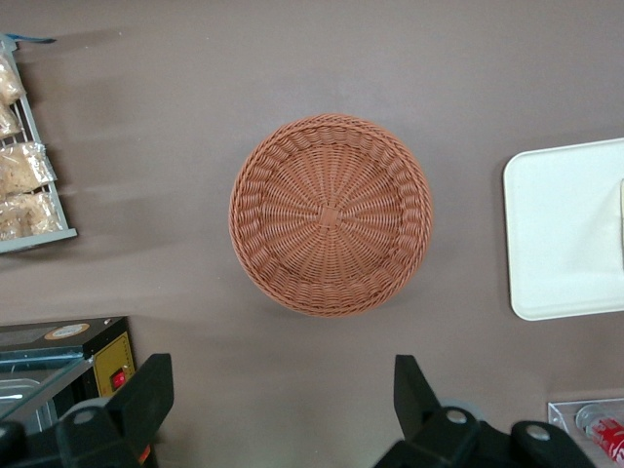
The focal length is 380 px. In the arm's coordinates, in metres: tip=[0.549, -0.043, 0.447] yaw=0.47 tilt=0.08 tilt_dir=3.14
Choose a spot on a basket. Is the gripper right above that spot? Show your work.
Basket: at (331, 214)
Where the gripper would land: (324, 235)
Gap right in the picture ≈ 0.012 m
Gap up in the picture ≈ 0.034 m
Picture right, in the arm's axes = (cos(yaw), sin(yaw)) = (cos(0.47), sin(0.47)) = (0.892, 0.453)
Picture up, in the arm's axes = (-sin(yaw), cos(yaw)) = (-0.453, 0.892)
Move = gap right * picture right + gap up * picture up = 0.012 * (0.892, 0.453) + 0.034 * (-0.453, 0.892) = (-0.005, 0.036) m
Goal = tip + move = (0.549, -0.043) + (-0.005, 0.036) = (0.544, -0.007) m
Length of the move = sqrt((-0.005)^2 + 0.036^2) = 0.036 m
Lined up (within 0.02 m)? 0.036 >= 0.02, so no
